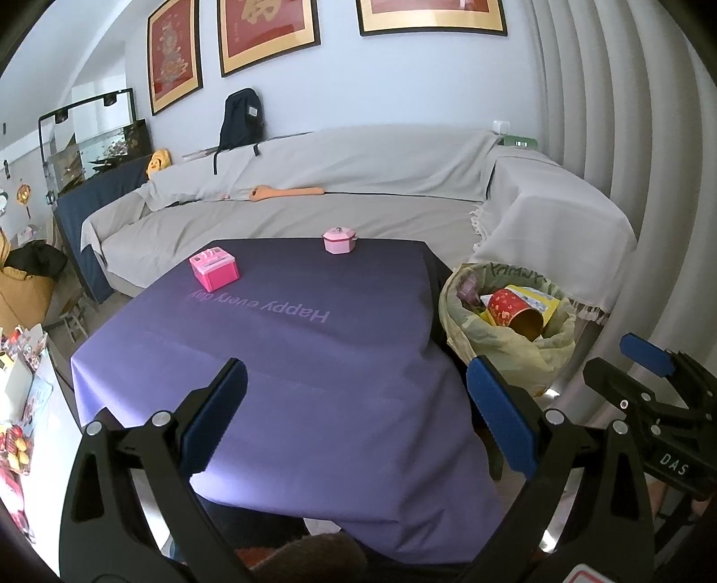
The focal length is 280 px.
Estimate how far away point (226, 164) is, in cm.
130.4
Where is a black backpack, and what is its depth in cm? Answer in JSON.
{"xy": [242, 128], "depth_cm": 123.1}
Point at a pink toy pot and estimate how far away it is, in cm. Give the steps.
Pixel: (339, 239)
Edges: (324, 240), (355, 240)
Span in pixels = 355 - 324 = 31 px
Real span ≈ 6.5 cm
Depth = focal length * real span / span in pixels = 280 * 6.5 / 31 = 58.7 cm
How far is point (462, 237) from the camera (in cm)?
68.4
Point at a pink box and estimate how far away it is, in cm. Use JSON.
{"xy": [215, 270], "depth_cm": 46.2}
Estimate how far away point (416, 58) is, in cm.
93.7
